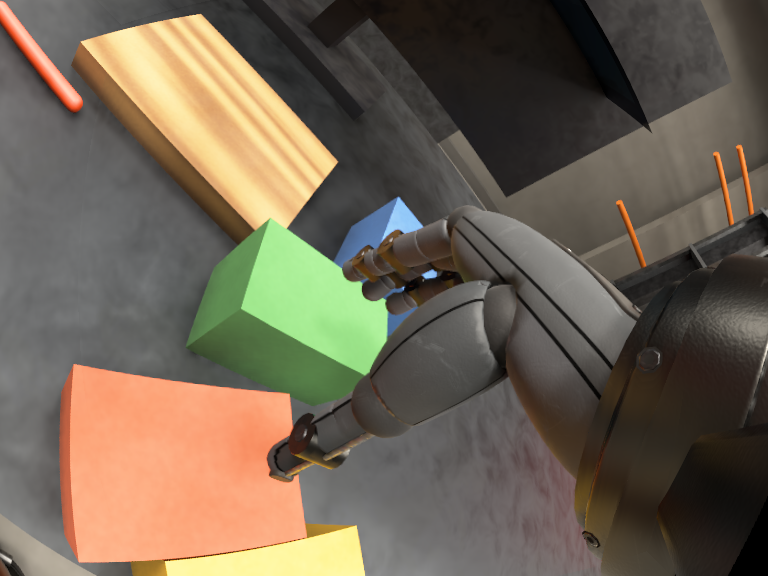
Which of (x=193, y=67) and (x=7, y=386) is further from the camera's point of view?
(x=193, y=67)

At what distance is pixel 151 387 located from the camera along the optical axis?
16.4 cm

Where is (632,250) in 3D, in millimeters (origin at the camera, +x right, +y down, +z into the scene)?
(3079, -465, 4136)

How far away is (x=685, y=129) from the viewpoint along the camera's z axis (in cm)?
322.9

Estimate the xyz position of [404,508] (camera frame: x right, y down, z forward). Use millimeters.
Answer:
(22, 237, 373)

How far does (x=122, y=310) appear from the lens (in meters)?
0.23

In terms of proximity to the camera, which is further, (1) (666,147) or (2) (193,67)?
(1) (666,147)

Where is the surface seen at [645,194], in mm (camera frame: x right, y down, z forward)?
(3158, -1129, 3877)

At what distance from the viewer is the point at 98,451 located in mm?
130

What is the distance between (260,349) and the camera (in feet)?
0.85

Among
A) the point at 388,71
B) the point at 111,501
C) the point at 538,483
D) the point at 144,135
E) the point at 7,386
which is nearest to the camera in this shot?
the point at 111,501

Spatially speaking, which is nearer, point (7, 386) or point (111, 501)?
point (111, 501)

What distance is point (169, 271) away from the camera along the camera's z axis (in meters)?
0.28

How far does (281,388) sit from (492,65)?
611 mm

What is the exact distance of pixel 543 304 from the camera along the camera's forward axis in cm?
7.1

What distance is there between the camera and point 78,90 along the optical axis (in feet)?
0.81

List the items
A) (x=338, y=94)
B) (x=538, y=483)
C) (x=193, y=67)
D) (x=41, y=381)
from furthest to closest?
(x=538, y=483)
(x=338, y=94)
(x=193, y=67)
(x=41, y=381)

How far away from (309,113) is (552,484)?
866 millimetres

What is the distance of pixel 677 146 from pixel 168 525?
5068 mm

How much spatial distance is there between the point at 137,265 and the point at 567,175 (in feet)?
15.06

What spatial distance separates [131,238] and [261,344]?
0.454 ft

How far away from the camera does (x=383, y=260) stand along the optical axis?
0.16 meters

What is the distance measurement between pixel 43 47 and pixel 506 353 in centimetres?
44.8
